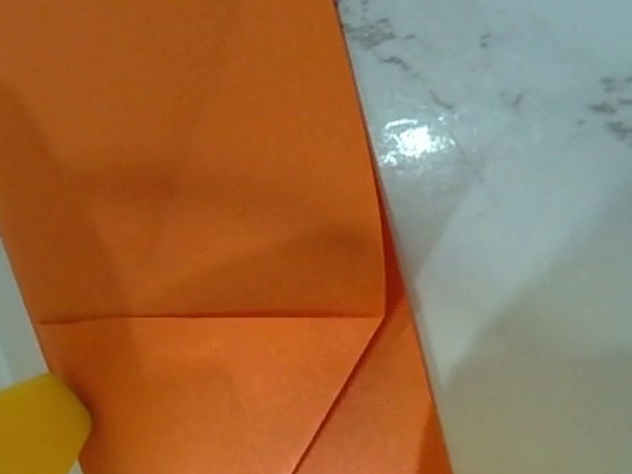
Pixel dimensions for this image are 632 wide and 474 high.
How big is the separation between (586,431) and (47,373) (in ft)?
0.363

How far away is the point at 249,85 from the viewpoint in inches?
3.55

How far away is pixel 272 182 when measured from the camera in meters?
0.092

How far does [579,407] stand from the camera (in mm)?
73

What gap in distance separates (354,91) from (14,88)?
0.255ft

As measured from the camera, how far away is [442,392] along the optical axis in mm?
84

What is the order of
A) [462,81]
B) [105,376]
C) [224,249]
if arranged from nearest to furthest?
[462,81]
[224,249]
[105,376]

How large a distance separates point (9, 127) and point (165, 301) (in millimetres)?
51

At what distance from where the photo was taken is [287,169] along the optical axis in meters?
0.090

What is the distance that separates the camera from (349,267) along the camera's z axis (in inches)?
3.45

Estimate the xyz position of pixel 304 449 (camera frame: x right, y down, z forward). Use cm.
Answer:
(-0.2, 3.2, 10.2)

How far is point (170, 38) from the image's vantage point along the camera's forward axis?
9.7 centimetres

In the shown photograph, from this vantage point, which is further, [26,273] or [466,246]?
[26,273]

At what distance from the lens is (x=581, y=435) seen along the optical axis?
0.243ft

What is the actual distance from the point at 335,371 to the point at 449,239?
2.7 centimetres

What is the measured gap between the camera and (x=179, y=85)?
9.8cm

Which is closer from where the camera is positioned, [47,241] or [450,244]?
[450,244]

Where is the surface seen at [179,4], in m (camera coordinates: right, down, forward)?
(-0.019, -0.032, 0.094)

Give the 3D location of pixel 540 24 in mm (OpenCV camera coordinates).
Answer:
(21, -20, 66)

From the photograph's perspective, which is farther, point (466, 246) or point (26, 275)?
point (26, 275)

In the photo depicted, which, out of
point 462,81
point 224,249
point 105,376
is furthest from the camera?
point 105,376

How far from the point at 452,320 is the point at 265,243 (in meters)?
0.029
